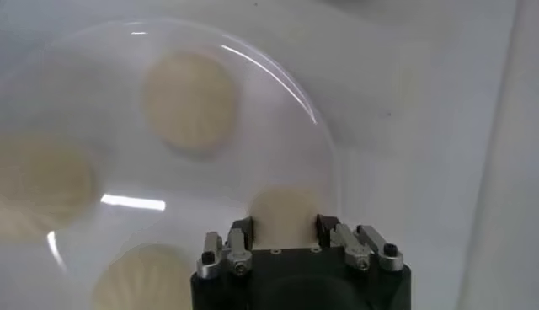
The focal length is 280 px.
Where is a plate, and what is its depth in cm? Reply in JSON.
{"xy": [173, 196], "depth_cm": 23.6}
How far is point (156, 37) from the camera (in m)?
0.226
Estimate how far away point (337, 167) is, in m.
0.284
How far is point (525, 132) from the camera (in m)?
0.337
